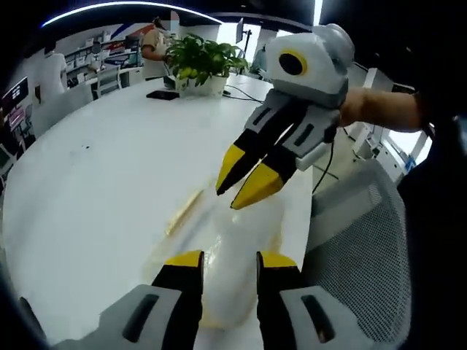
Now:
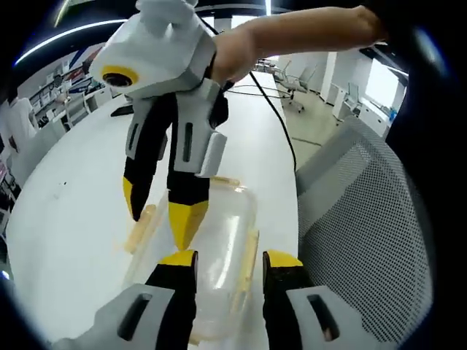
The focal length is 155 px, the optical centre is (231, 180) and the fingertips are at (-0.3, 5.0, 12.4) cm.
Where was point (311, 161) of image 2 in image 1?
[328, 189]
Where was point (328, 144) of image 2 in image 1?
[348, 179]
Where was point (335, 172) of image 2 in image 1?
[348, 204]
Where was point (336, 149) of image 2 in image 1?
[353, 185]
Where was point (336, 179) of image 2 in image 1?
[348, 211]
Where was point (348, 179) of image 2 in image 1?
[358, 214]
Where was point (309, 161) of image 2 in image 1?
[327, 189]
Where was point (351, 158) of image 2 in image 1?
[364, 196]
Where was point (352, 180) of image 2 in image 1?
[361, 215]
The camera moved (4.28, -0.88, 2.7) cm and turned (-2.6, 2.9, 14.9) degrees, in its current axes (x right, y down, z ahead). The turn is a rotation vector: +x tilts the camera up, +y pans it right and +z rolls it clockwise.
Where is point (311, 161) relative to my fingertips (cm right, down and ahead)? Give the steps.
In image 1: (328, 189)
Lens distortion: too large to triangulate
Depth by eye: about 27.0 cm
Right of the camera: about 15.5 cm
Down from the camera: about -3.6 cm
From the fingertips = (right, down, depth) - fingertips = (15.5, -3.6, 27.0) - (-0.3, 5.0, 12.4) = (15.8, -8.6, 14.6) cm
Would closing now pinch that exact spot? no
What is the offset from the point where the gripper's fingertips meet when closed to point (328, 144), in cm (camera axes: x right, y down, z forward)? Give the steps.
In image 1: (348, 179)
Lens distortion: too large to triangulate
Depth by eye: about 22.8 cm
Right of the camera: about 17.2 cm
Down from the camera: about -6.2 cm
From the fingertips = (right, down, depth) - fingertips = (17.2, -6.2, 22.8) - (-0.3, 5.0, 12.4) = (17.5, -11.2, 10.4) cm
Would closing now pinch that exact spot? no
